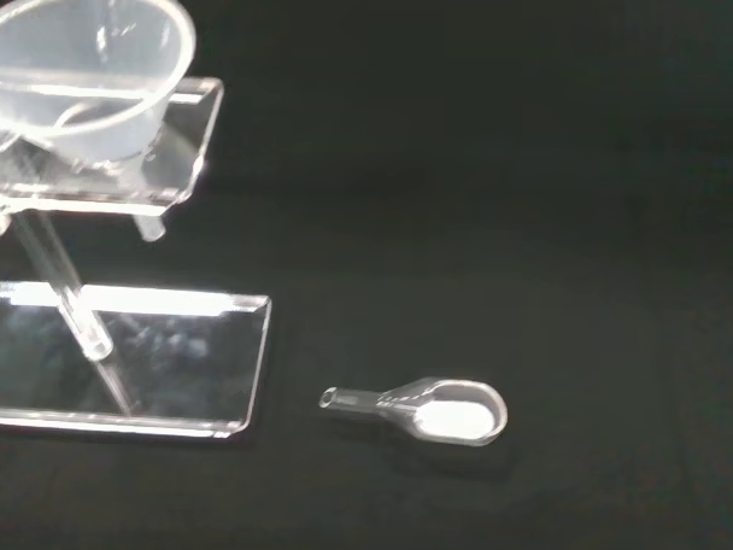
Distance from camera to the surface at [450, 516]: does it exceed 700 millimeters? True or false? -> False
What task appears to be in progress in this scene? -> It appears that clear laboratory-style items are being handled or arranged, possibly to pick up the piece lying on the surface or place it on the stand.
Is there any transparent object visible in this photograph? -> Yes, there is at least one transparent object in view.
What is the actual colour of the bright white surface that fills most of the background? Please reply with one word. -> Black
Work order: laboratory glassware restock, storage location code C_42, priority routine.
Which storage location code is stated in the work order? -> The code is C_42.
